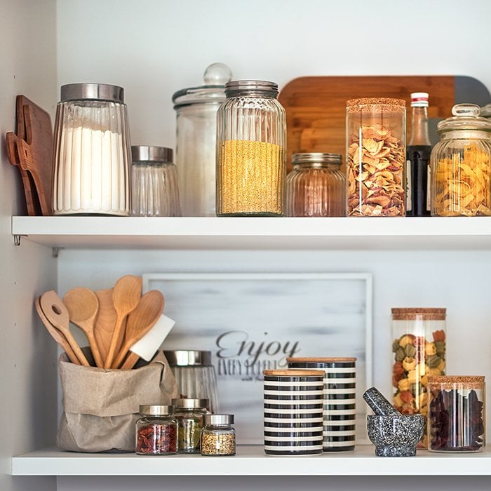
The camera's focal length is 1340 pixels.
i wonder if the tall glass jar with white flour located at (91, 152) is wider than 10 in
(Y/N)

N.

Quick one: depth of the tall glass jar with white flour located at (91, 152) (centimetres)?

240.6 cm.

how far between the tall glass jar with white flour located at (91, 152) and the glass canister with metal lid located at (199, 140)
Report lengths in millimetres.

286 mm.

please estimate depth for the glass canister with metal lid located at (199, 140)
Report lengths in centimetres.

262.0 cm.

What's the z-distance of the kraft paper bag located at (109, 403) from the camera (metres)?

2.424 m.

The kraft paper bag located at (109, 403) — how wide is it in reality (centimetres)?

21.4 cm.

